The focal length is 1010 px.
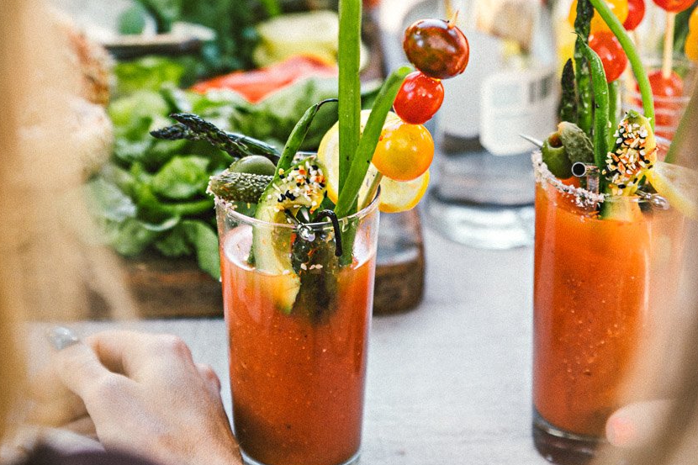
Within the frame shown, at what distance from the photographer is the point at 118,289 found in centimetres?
92

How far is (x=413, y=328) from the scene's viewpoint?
3.14 ft

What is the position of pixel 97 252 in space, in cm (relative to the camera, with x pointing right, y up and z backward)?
(-23, -2, -92)

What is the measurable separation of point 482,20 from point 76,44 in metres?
0.47

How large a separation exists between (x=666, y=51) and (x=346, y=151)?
33 centimetres

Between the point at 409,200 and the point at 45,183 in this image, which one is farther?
the point at 409,200

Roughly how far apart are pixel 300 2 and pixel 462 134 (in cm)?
48

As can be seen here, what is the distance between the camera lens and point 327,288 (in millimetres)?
674

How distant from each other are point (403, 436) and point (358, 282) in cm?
18

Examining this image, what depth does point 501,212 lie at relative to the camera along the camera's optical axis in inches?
45.4

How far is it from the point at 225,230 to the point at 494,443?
0.91ft

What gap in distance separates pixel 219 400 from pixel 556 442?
0.25 m

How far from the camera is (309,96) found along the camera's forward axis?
3.83 ft

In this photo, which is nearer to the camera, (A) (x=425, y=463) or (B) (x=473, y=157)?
(A) (x=425, y=463)

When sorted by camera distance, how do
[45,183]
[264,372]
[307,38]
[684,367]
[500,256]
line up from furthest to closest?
1. [307,38]
2. [500,256]
3. [264,372]
4. [45,183]
5. [684,367]

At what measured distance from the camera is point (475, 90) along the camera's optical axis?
115 centimetres

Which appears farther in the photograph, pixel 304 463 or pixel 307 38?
pixel 307 38

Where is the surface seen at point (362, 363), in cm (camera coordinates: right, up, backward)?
(1, -9, -72)

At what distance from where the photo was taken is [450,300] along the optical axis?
3.29ft

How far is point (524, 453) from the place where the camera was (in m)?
0.79

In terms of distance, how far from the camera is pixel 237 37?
4.79ft

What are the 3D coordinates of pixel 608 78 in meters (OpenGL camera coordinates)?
(0.19, 0.11, -0.73)

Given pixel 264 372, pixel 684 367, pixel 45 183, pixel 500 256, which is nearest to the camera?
pixel 684 367
